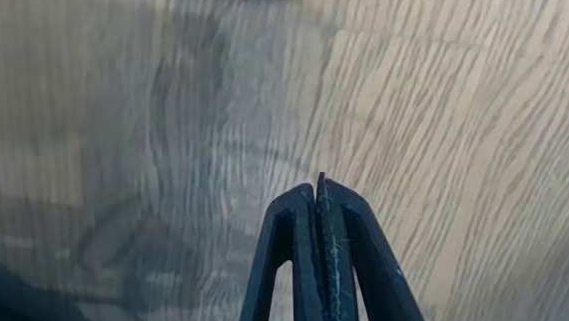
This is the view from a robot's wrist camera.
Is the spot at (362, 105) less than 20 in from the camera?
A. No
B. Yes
B
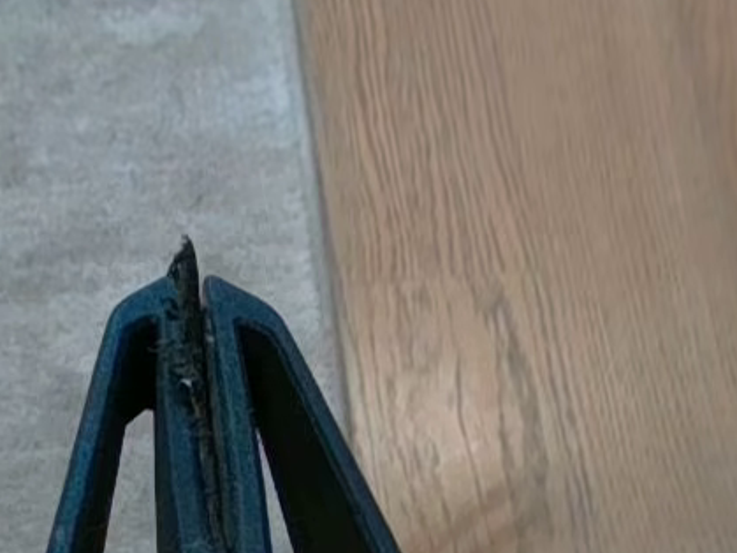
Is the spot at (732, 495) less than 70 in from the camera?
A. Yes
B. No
A
